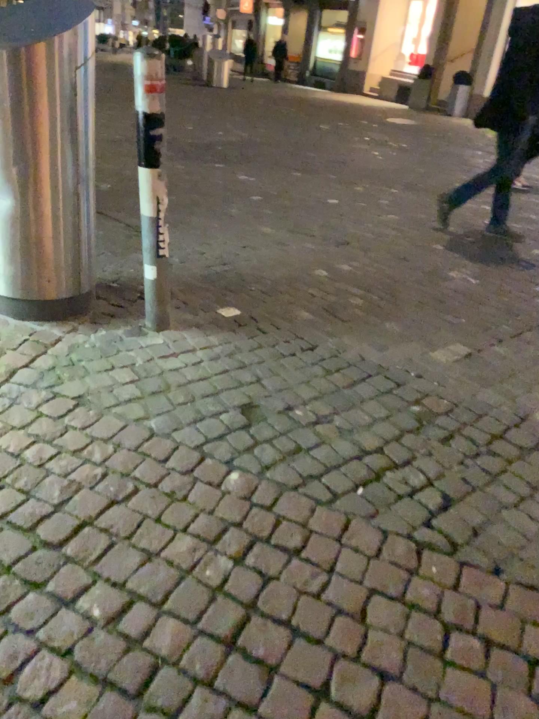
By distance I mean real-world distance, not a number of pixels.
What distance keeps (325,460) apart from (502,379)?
3.55ft

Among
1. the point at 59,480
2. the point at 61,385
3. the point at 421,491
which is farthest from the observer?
the point at 61,385

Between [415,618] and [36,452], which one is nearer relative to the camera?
[415,618]

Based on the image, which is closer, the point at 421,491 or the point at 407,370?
the point at 421,491

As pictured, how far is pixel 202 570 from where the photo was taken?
1.54 meters

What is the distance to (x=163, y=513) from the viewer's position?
5.59 ft

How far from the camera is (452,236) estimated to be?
4574mm

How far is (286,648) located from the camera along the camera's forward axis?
4.50 ft

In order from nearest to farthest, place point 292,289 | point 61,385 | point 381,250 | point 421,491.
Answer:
1. point 421,491
2. point 61,385
3. point 292,289
4. point 381,250

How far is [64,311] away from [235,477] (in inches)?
52.2

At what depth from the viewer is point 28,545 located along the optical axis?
5.12 ft

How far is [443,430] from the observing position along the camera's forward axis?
2.25 m

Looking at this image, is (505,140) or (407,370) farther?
(505,140)

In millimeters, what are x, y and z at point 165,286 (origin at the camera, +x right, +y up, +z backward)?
(-535, 339, -3076)

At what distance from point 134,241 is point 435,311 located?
76.9 inches

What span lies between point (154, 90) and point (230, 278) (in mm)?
1324

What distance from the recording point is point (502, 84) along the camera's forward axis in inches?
161

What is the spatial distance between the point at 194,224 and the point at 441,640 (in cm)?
341

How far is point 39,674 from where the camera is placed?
1262 millimetres

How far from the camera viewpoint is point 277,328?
288 centimetres

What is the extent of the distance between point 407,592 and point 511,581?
1.02 feet

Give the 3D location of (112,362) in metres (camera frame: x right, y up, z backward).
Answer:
(-0.64, -0.04, -2.41)

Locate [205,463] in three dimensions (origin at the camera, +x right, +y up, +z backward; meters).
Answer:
(-0.21, -0.36, -1.92)
